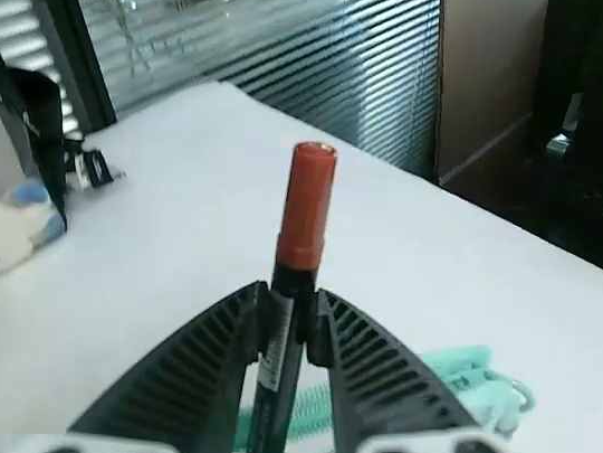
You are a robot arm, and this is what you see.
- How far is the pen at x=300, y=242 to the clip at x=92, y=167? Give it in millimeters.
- roughly 423 millimeters
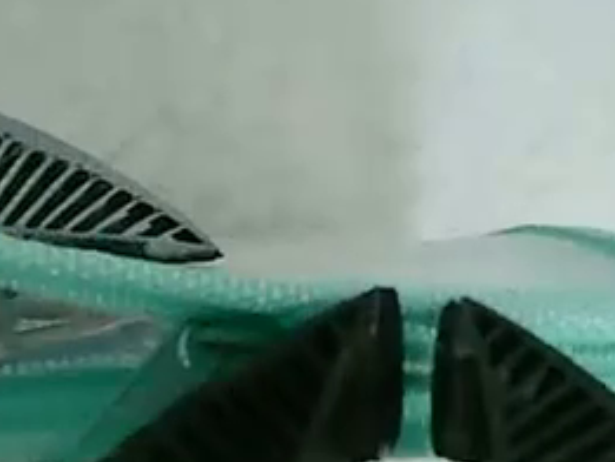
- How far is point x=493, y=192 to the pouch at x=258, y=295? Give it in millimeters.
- roughly 223 millimeters
